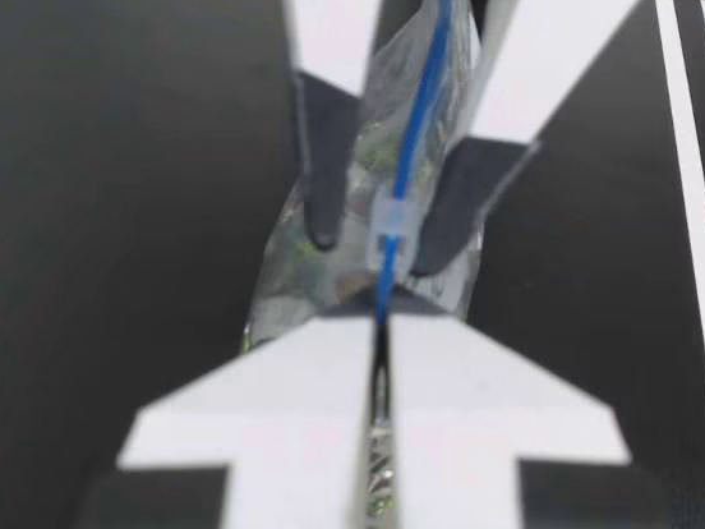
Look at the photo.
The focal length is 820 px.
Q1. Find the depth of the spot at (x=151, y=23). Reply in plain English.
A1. The camera sees the spot at (x=151, y=23) at a depth of 44.7 cm.

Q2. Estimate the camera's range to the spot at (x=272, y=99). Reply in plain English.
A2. The distance from the camera to the spot at (x=272, y=99) is 41.6 cm.

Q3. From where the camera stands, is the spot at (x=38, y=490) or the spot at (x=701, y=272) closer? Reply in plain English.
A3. Looking at the spot at (x=38, y=490) and the spot at (x=701, y=272), what sits nearer the lens is the spot at (x=38, y=490).

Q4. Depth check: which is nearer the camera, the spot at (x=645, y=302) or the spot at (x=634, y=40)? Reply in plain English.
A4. Weighing the spot at (x=645, y=302) against the spot at (x=634, y=40) for camera distance, the nearer is the spot at (x=645, y=302).

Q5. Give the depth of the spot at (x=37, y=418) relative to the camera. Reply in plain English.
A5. The estimated depth of the spot at (x=37, y=418) from the camera is 29.5 cm.

